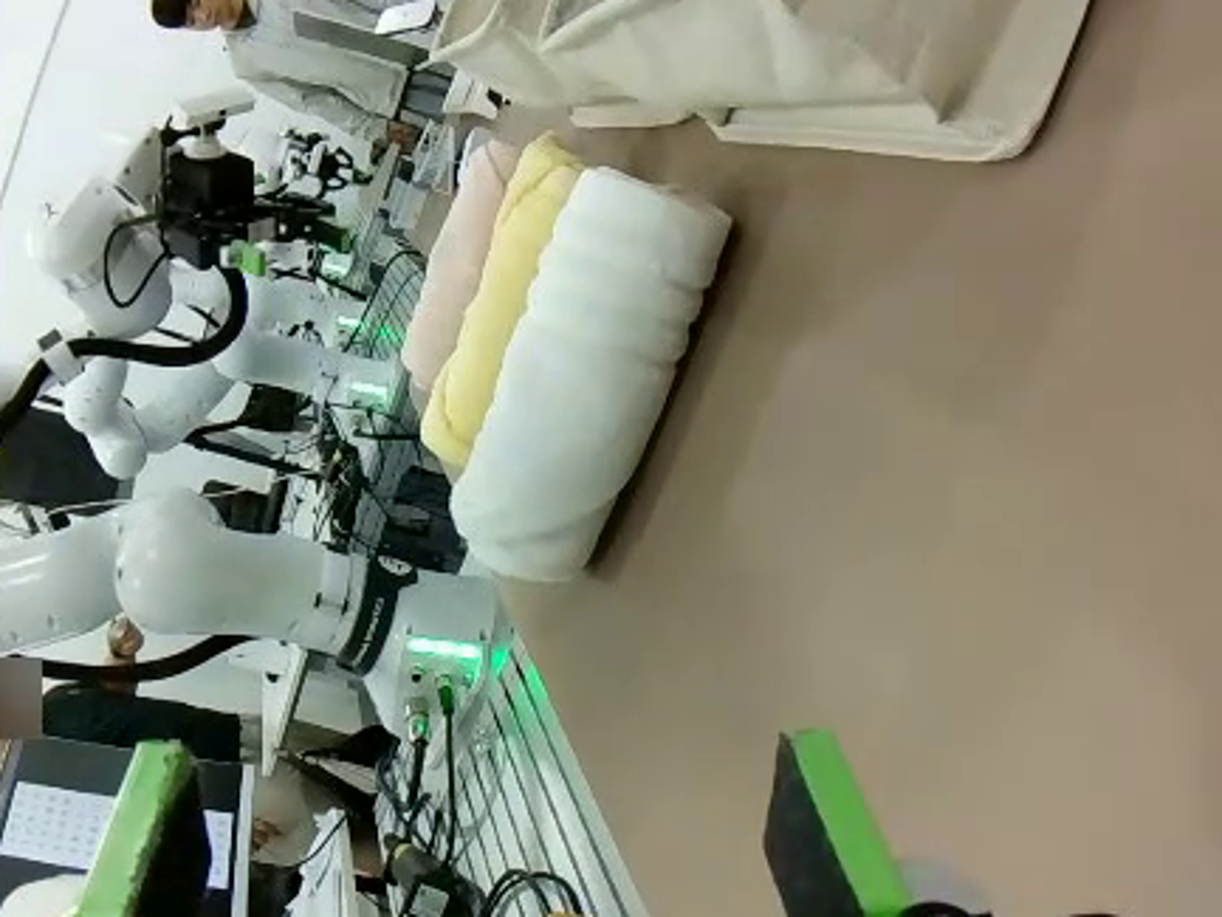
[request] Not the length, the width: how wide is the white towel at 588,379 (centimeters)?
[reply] 8.3 cm.
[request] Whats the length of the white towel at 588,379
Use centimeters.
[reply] 20.8 cm.
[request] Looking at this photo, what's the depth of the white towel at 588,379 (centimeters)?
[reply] 48.7 cm.
